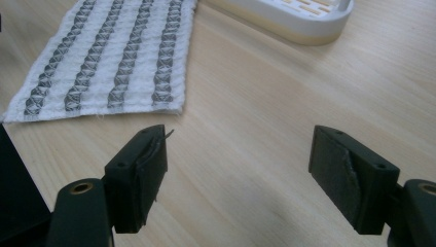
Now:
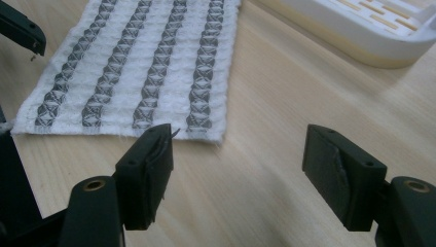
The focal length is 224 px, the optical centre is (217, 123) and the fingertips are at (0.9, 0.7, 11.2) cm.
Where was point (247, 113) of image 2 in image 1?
[202, 89]
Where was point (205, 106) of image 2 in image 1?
[167, 86]
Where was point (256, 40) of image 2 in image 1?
[209, 33]
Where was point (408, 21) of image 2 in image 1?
[328, 7]
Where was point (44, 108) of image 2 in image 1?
[31, 101]
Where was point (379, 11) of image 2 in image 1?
[306, 2]
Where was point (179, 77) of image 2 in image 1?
[145, 67]
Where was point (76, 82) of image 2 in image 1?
[57, 79]
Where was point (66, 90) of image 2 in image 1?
[49, 85]
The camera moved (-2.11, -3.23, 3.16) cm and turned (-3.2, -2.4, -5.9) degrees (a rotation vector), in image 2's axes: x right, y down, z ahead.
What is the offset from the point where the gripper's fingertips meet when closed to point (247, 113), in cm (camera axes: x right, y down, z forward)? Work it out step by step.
Same point in image 1: (202, 89)
Lens distortion: small
Without the rotation = (202, 89) rotated by (3.2, 2.4, 5.9) degrees = (216, 75)
Parallax in y = 75 - 113 = -38 px
Pixels from centre = 75 - 123 = -48 px
Depth = (focal length × move down - pixels from centre × move ahead) / parallax = (224 × (-3.23) - (-48) × 3.16) / (-38) = (-723.52 - (-151.68)) / (-38) = -571.84 / (-38) = 15.0 cm
Right of the camera = (x - centre x) × depth / focal length = (247 - 217) × 15.0 / 224 = 2.0 cm
Down from the camera = (y - centre y) × depth / focal length = (113 - 123) × 15.0 / 224 = -0.7 cm
Offset = (right, down, depth) - fingertips = (2.0, -0.7, 15.0) - (0.9, 0.7, 11.2) = (1.1, -1.4, 3.8) cm
If I closed now, would that point be between the fingertips? no
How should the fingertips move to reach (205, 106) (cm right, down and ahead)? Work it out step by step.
Same point in image 1: (167, 86)
Lens distortion: small
Without the rotation = (167, 86) rotated by (3.2, 2.4, 5.9) degrees = (181, 69)
Parallax in y = 69 - 106 = -37 px
Pixels from centre = 69 - 123 = -54 px
Depth = (focal length × move down - pixels from centre × move ahead) / parallax = (224 × (-3.23) - (-54) × 3.16) / (-37) = (-723.52 - (-170.64)) / (-37) = -552.88 / (-37) = 14.9 cm
Right of the camera = (x - centre x) × depth / focal length = (205 - 217) × 14.9 / 224 = -0.8 cm
Down from the camera = (y - centre y) × depth / focal length = (106 - 123) × 14.9 / 224 = -1.1 cm
Offset = (right, down, depth) - fingertips = (-0.8, -1.1, 14.9) - (0.9, 0.7, 11.2) = (-1.7, -1.8, 3.7) cm
If I closed now, would that point be between the fingertips? no
